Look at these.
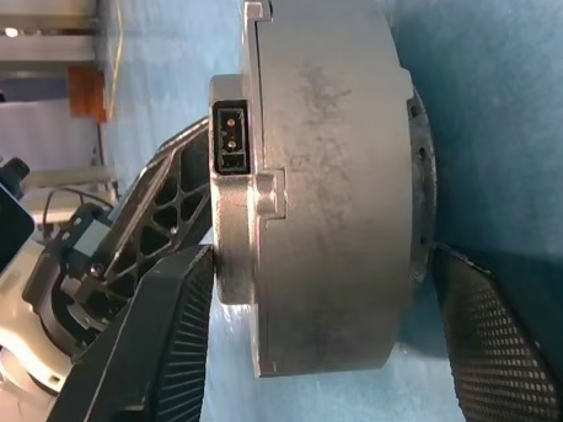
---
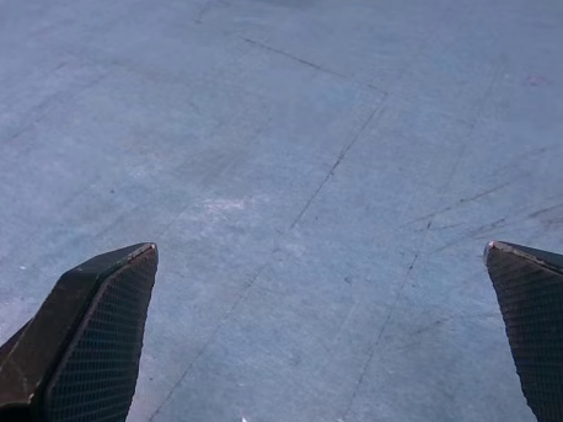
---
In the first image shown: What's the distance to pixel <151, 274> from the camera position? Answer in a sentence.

It's roughly 0.085 m from the lens.

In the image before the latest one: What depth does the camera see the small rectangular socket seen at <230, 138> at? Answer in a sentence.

I'd estimate 0.099 m.

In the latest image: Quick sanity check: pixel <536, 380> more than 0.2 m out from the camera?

No.

